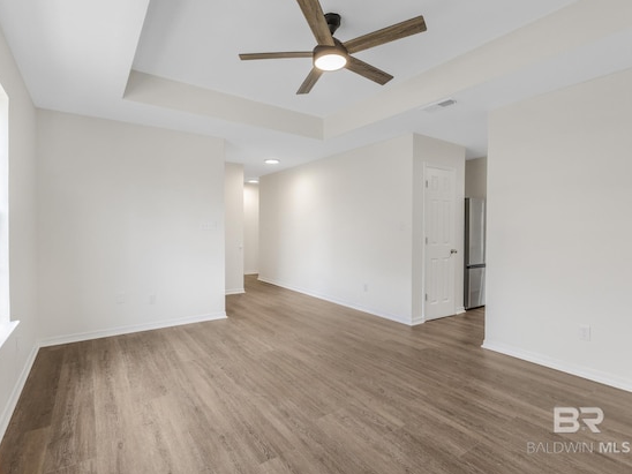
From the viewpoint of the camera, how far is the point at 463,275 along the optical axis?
5.05 m

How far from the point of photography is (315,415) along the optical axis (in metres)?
2.24

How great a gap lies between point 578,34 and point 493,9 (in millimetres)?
574

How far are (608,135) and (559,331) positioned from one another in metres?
1.70

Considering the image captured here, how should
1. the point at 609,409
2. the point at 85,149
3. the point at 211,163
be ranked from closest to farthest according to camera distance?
the point at 609,409
the point at 85,149
the point at 211,163

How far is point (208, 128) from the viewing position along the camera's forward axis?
3.95 metres

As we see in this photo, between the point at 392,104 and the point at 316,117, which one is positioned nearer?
the point at 392,104

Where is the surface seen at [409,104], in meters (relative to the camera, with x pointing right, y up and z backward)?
(0.94, 1.34, -3.39)

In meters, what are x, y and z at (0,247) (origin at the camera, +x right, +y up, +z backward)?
(-2.19, -0.07, -2.19)

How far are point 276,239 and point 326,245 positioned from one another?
69.8 inches

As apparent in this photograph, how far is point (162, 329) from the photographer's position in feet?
13.0

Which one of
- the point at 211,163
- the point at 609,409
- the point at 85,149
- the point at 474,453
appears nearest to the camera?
the point at 474,453

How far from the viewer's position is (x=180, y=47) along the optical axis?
2.68m

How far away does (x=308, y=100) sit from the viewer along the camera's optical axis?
387 centimetres

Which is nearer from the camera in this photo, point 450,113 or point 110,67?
point 110,67

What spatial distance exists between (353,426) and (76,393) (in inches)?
81.1

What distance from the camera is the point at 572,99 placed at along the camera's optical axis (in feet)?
9.70

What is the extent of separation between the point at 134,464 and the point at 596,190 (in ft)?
12.6

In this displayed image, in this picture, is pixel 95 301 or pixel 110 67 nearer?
pixel 110 67

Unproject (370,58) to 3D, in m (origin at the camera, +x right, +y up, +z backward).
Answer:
(0.47, 1.55, -2.90)

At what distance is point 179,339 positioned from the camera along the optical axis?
3618 millimetres

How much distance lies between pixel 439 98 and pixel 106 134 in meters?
3.56

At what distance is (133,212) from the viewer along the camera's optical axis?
3.81 meters
